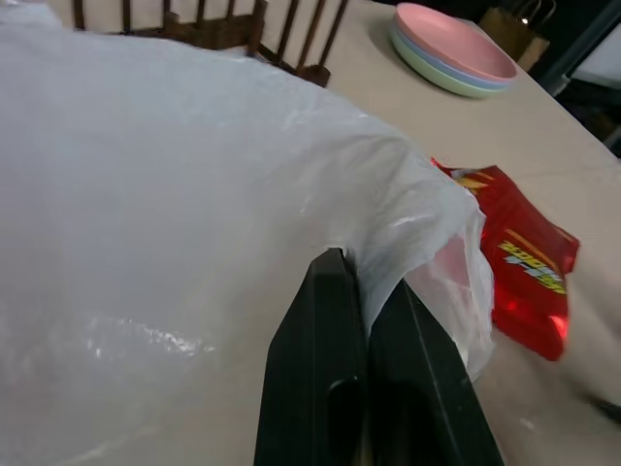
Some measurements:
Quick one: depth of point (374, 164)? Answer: 11.4 centimetres
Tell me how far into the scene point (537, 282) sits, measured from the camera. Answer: 22.7 centimetres
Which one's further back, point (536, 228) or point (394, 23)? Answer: point (394, 23)
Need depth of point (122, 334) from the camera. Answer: 17.6 centimetres
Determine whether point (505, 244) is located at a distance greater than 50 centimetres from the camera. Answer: no
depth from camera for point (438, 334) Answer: 6.4 centimetres
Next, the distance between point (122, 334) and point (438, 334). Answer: 15.9 centimetres
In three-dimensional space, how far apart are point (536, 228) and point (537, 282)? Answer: 4.9 centimetres
